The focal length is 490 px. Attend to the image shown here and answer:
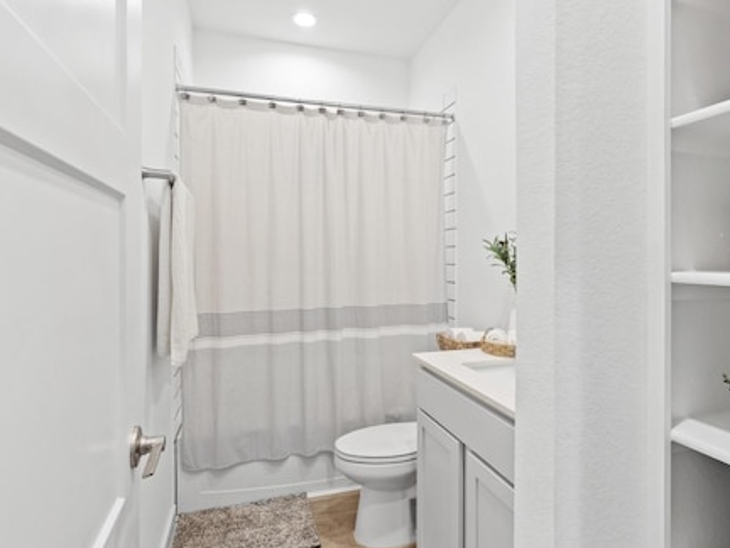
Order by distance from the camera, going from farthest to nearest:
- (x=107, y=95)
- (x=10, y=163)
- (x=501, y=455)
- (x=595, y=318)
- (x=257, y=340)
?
(x=257, y=340) > (x=501, y=455) > (x=595, y=318) > (x=107, y=95) > (x=10, y=163)

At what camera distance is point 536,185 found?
0.90 metres

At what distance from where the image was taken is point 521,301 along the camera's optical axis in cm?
97

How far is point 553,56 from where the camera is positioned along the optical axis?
0.85 metres

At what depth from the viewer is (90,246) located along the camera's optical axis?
26.9 inches

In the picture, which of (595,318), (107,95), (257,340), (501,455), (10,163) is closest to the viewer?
(10,163)

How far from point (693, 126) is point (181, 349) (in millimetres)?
1744

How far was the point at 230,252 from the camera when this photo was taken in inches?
100

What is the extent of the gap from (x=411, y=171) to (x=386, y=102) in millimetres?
759

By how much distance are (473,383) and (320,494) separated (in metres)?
1.64

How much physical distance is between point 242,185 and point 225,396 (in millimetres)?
1081

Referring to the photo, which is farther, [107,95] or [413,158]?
[413,158]

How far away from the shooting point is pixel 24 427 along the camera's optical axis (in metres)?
0.50

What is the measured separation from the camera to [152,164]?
1.91 m

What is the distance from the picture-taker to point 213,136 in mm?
2511

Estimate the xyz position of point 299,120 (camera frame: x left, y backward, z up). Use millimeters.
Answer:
(337, -2628, 813)

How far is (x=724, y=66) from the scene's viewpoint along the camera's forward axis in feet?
3.10

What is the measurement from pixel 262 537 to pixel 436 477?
1.05 metres

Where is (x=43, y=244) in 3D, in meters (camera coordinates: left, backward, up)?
(0.33, -0.54, 0.03)

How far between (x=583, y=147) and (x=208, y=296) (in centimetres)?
207

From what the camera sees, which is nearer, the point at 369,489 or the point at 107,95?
the point at 107,95

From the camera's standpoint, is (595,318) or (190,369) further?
(190,369)

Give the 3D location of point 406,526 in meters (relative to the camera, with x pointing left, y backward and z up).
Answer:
(-0.19, -2.17, -1.11)
